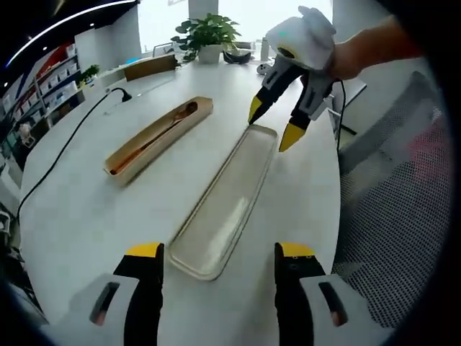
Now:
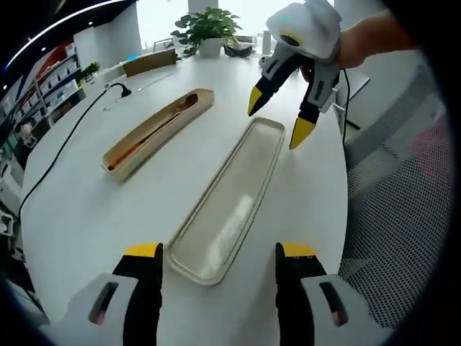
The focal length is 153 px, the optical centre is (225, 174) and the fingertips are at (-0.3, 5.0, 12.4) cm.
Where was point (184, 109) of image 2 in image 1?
[184, 117]
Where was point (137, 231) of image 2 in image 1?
[139, 233]
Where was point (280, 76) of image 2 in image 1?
[279, 86]
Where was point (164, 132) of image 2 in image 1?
[165, 139]
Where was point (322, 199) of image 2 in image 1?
[314, 202]
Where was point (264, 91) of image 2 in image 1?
[264, 101]
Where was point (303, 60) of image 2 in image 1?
[301, 71]
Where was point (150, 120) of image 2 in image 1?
[151, 127]
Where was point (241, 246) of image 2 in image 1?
[236, 244]
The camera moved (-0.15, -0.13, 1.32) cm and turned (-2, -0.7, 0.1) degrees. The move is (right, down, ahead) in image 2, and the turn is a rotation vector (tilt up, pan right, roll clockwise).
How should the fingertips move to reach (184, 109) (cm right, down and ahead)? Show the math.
Match in image 1: (184, 117)
Lens distortion: small
Without the rotation = (184, 117) rotated by (2, 0.7, -0.1) degrees = (185, 111)
Parallax in y = 111 − 109 = 2 px, too small to triangulate
Depth by eye ≈ 25.2 cm
Right of the camera ≈ -7.3 cm
Down from the camera ≈ -11.8 cm
Offset = (right, down, depth) − fingertips = (-7.3, -11.8, 25.2) − (-0.3, 5.0, 12.4) = (-7.0, -16.8, 12.8) cm
Would closing now pinch that exact spot? no
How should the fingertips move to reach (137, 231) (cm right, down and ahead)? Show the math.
Match in image 1: (139, 233)
Lens distortion: too large to triangulate
Depth by eye ≈ 13.1 cm
Right of the camera ≈ -9.0 cm
Down from the camera ≈ 5.9 cm
Offset = (right, down, depth) − fingertips = (-9.0, 5.9, 13.1) − (-0.3, 5.0, 12.4) = (-8.7, 0.9, 0.7) cm
Would closing now pinch that exact spot? no
